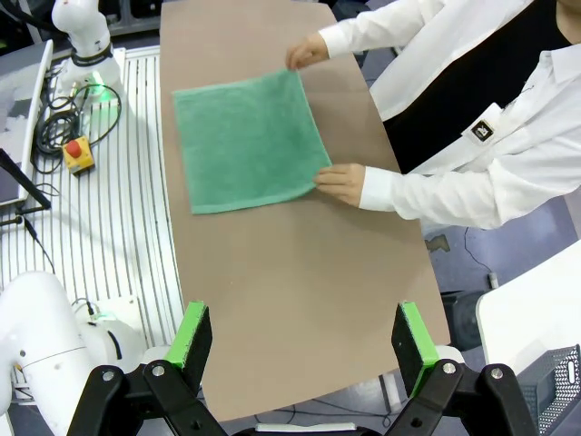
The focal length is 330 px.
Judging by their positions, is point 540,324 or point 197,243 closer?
point 197,243

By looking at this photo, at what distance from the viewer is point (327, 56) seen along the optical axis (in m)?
0.74

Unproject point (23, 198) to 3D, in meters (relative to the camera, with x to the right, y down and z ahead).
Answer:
(-0.688, -0.071, 0.636)

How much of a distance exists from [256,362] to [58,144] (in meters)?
0.81

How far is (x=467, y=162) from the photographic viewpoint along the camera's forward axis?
2.046ft

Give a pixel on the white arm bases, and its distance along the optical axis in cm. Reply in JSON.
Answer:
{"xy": [84, 31], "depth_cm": 61.6}

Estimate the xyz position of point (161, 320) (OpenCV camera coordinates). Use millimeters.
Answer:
(-313, 225, 722)

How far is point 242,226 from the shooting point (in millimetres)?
695

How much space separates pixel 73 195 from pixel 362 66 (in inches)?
86.17

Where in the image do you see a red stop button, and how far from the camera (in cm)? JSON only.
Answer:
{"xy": [77, 153], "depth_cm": 70.5}

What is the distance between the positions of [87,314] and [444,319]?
2.824ft

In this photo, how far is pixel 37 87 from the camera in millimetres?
730

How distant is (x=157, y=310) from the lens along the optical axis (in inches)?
28.63

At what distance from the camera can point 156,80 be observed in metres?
0.91

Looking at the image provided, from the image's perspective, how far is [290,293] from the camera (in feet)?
2.21

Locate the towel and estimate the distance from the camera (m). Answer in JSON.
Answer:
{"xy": [247, 138], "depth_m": 0.764}

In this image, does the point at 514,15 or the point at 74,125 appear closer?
the point at 514,15

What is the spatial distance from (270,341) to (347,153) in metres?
0.50

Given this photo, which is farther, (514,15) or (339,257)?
(339,257)

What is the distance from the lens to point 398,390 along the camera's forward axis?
60.59 inches
